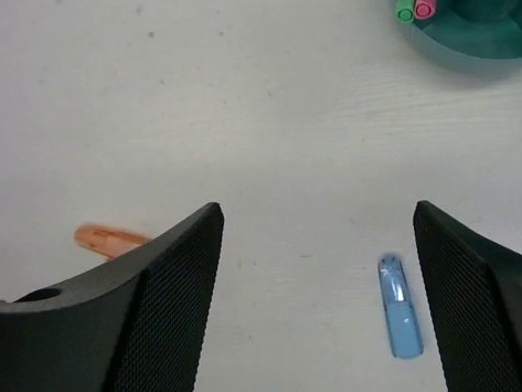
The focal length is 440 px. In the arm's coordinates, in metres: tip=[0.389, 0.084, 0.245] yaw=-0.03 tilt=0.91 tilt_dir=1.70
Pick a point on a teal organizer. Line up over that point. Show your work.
Teal organizer: pixel (480, 47)
Going straight down, the gripper lands at: (373, 174)
Gap right in the image ≈ 0.085 m
Gap up in the image ≈ 0.100 m
Image right, in the arm's axes = (cos(yaw), sin(yaw)) = (cos(-0.03), sin(-0.03)) = (1.000, -0.030)
Image up, in the arm's axes = (-sin(yaw), cos(yaw)) = (0.030, 1.000)
Move = gap right × image right + gap up × image up = 0.085 × (1.000, -0.030) + 0.100 × (0.030, 1.000) = (0.088, 0.097) m
New position = tip + move = (0.389, 0.084) + (0.088, 0.097) = (0.477, 0.181) m
Distance to move = √(0.088² + 0.097²) = 0.131 m
Lined up before the move (within 0.02 m)? 0.131 ≥ 0.02, so no
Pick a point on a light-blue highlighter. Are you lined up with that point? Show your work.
Light-blue highlighter: pixel (402, 320)
Going straight down, the gripper lands at: (373, 174)
Gap right in the image ≈ 0.025 m
Gap up in the image ≈ -0.122 m
Image right, in the arm's axes = (cos(yaw), sin(yaw)) = (cos(-0.03), sin(-0.03)) = (1.000, -0.030)
Image up, in the arm's axes = (-sin(yaw), cos(yaw)) = (0.030, 1.000)
Move = gap right × image right + gap up × image up = 0.025 × (1.000, -0.030) + (-0.122) × (0.030, 1.000) = (0.021, -0.123) m
New position = tip + move = (0.389, 0.084) + (0.021, -0.123) = (0.410, -0.039) m
Distance to move = √(0.021² + (-0.123)²) = 0.125 m
Lined up (within 0.02 m)? 0.125 ≥ 0.02, so no
